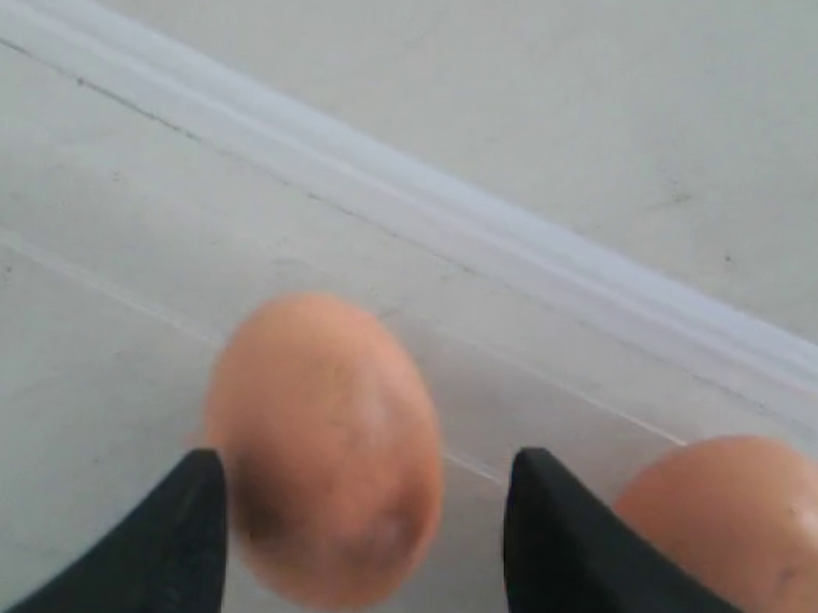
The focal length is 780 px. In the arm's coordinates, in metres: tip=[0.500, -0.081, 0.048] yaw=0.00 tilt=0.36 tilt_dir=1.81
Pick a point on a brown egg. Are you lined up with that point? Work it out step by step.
Brown egg: pixel (746, 512)
Where the gripper would land: (373, 491)
Error right in the image ≈ 0.062 m
Error up in the image ≈ -0.002 m
Image right, in the arm's axes = (cos(yaw), sin(yaw)) = (cos(0.00), sin(0.00)) = (1.000, 0.000)
Image up, in the arm's axes = (-sin(yaw), cos(yaw)) = (0.000, 1.000)
Move = error right × image right + error up × image up = 0.062 × (1.000, 0.000) + (-0.002) × (0.000, 1.000) = (0.062, -0.002) m
Target = tip + move = (0.500, -0.081) + (0.062, -0.002) = (0.562, -0.083) m
Length of the move = √(0.062² + (-0.002)²) = 0.062 m
Lined up (within 0.02 m)? 0.062 ≥ 0.02, so no
